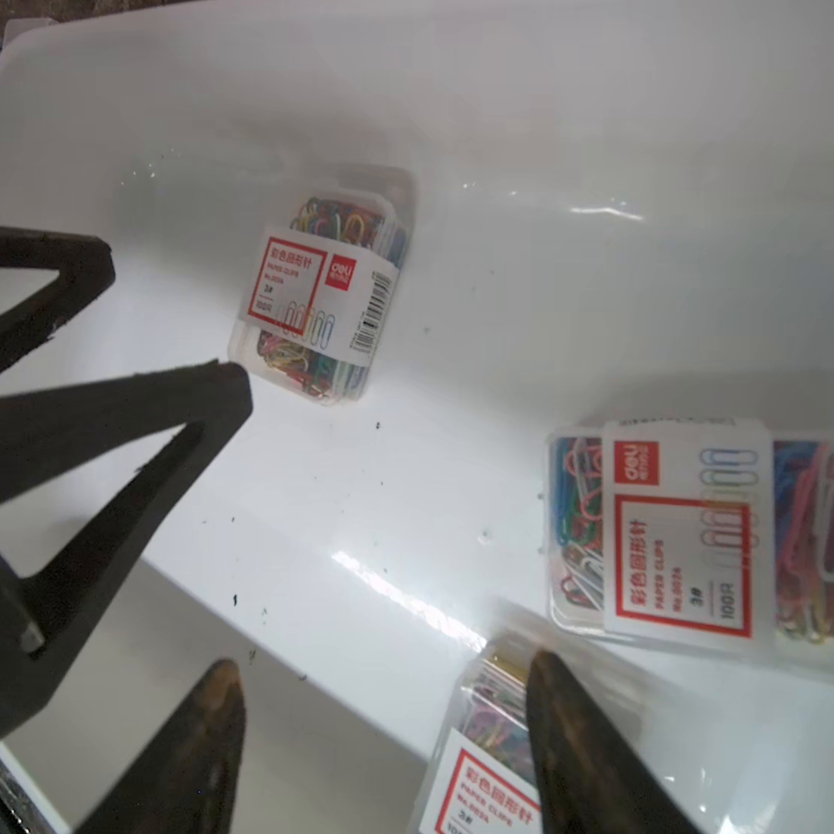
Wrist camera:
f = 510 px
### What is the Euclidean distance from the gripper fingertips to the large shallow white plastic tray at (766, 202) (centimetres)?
14.5 centimetres

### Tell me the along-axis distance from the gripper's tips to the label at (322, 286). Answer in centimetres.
10.8 centimetres

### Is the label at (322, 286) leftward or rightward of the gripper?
left

